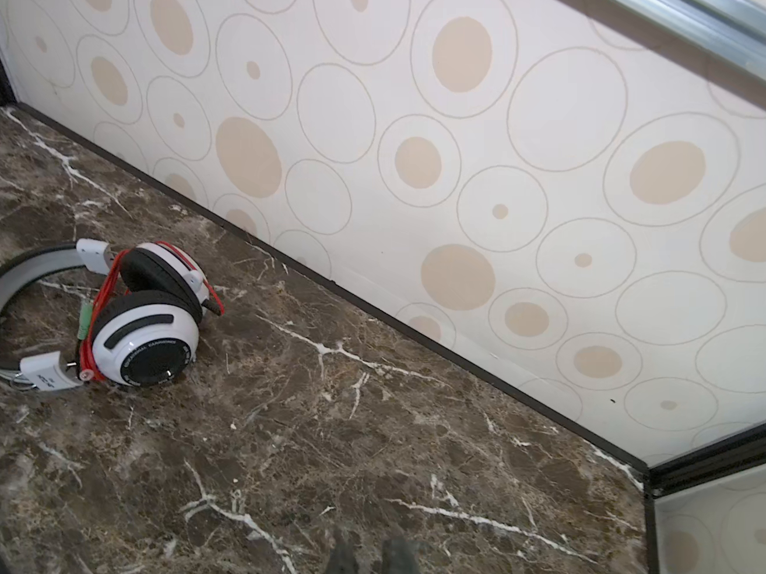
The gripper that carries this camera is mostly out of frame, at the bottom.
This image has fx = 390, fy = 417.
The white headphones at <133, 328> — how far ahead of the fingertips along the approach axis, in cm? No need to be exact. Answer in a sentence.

Only counting the approach direction, the white headphones at <133, 328> is forward of the fingertip plane by 27 cm.

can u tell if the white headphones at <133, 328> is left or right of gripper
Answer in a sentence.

Aligning the TCP with the white headphones at <133, 328> requires a shift to the left.

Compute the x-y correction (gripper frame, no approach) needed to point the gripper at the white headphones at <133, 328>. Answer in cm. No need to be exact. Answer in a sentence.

The alignment correction needed for the white headphones at <133, 328> in the gripper's own frame is 22 cm to the left and 7 cm down.

